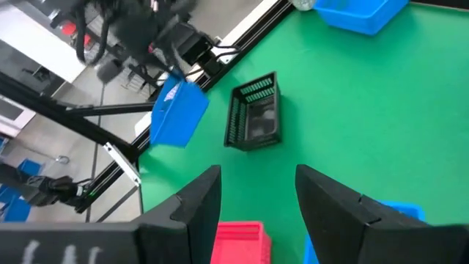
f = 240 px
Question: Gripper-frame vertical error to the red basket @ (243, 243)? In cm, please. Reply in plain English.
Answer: Relative to where the jaws point in the wrist view, the red basket @ (243, 243) is 24.5 centimeters down.

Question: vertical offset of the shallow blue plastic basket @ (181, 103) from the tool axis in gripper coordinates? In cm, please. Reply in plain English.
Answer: For the arm to point straight at the shallow blue plastic basket @ (181, 103), its up/down shift in the tool frame is 3.3 centimeters down.

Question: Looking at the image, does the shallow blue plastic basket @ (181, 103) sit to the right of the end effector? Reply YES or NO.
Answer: NO

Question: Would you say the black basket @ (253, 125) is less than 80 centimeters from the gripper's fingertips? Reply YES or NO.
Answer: YES

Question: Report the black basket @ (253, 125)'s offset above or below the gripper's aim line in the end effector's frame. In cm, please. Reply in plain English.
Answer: The up/down move of the end effector in its own frame that lines it up with the black basket @ (253, 125) is 10.8 centimeters down.

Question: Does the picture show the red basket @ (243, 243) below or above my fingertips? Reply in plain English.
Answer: In the picture, the red basket @ (243, 243) is below the fingertips.

